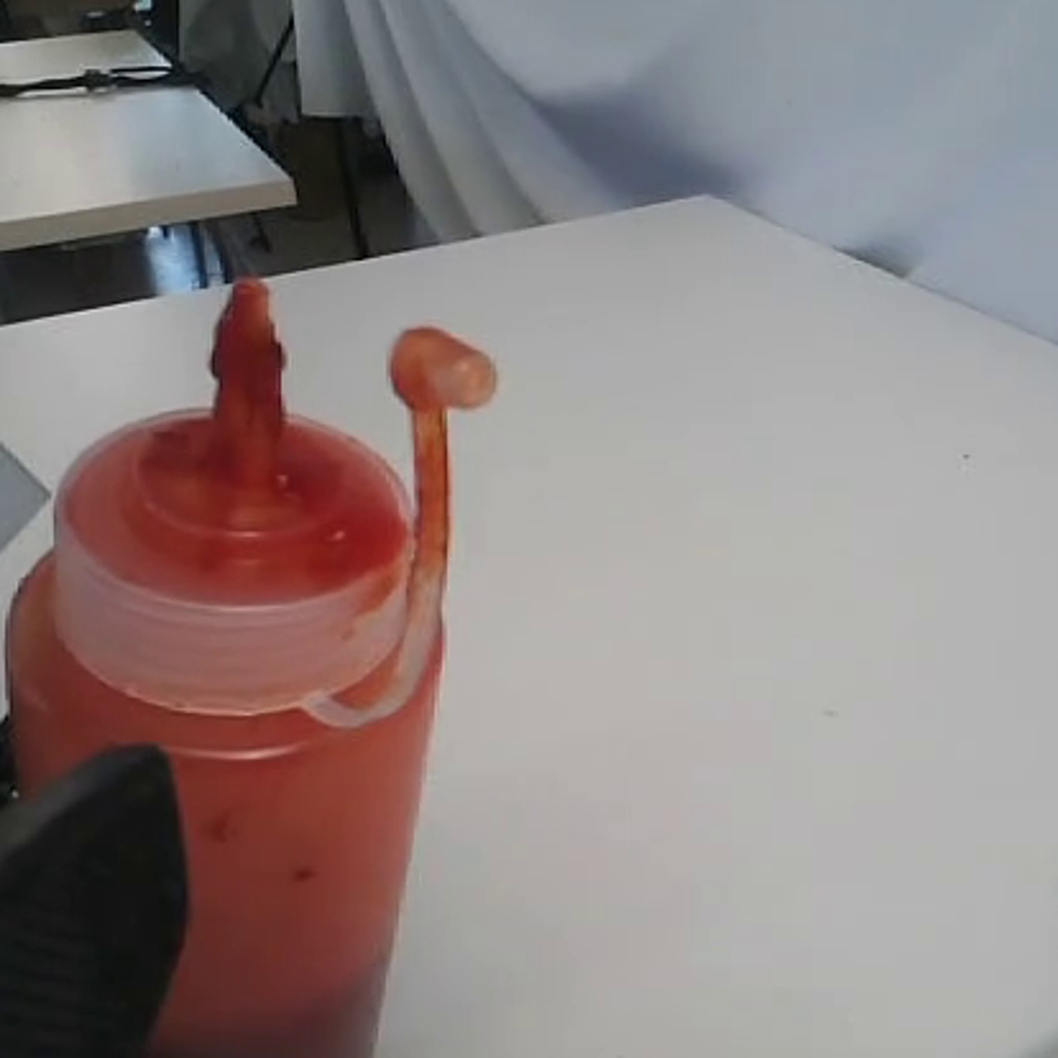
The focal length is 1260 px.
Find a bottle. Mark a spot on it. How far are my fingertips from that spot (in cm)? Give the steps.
Where the fingertips would meet: at (622, 901), depth ≈ 12.0 cm
Bottle: at (231, 604), depth ≈ 18.1 cm
Ahead = object depth - fingertip depth = 18.1 - 12.0 = 6.1 cm
Right of the fingertips ≈ -5.5 cm
Down from the fingertips ≈ -2.6 cm
Distance = √(ahead² + right² + down²) = √(6.1² + (-5.5)² + (-2.6)²) = 8.6 cm
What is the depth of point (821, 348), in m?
0.709
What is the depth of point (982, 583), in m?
0.493
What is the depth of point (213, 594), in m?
0.181
